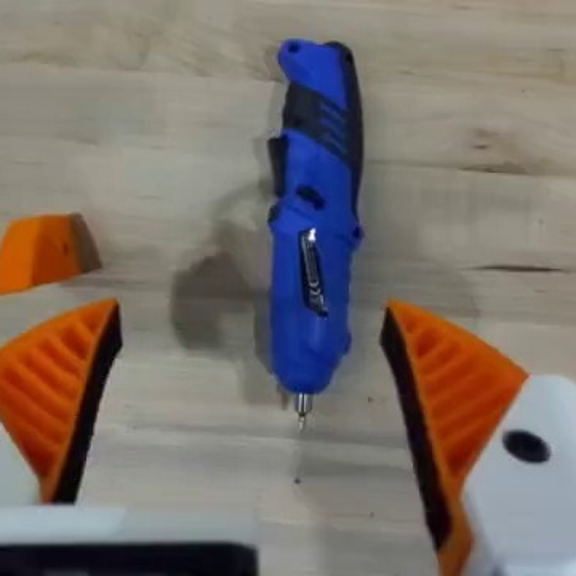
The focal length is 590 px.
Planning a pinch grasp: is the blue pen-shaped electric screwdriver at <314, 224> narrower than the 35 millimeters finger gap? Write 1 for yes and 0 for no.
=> 0
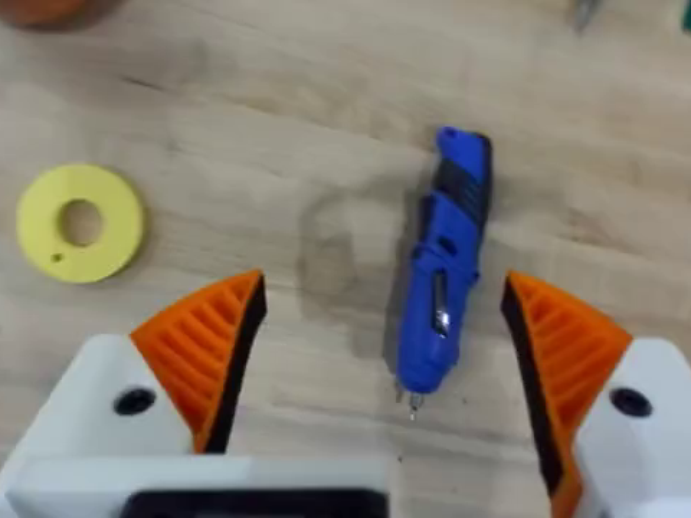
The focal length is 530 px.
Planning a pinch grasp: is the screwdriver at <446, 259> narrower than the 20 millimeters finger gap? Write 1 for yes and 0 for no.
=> 0
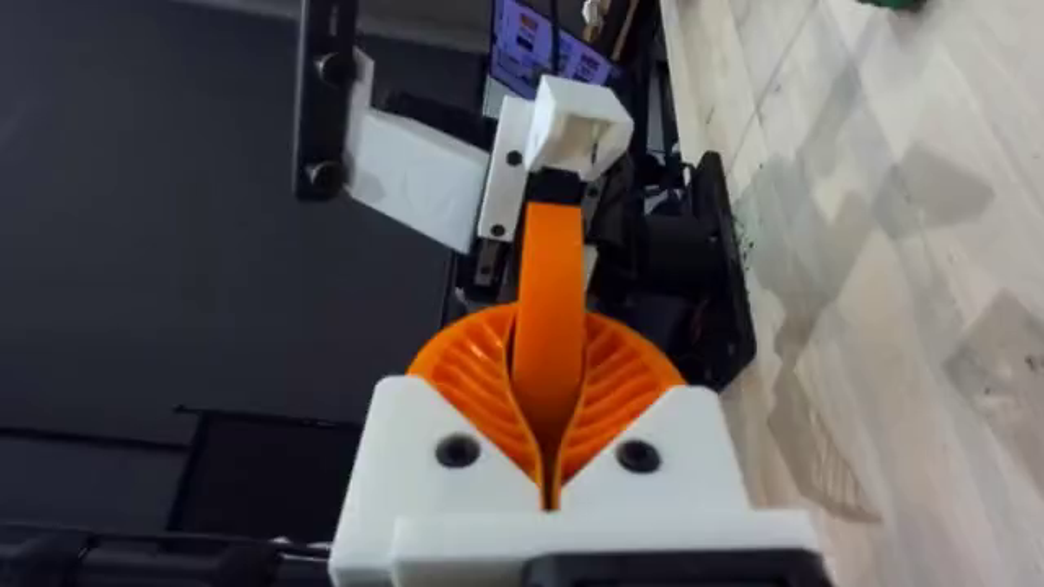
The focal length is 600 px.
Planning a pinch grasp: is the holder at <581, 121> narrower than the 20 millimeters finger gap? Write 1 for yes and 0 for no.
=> 0
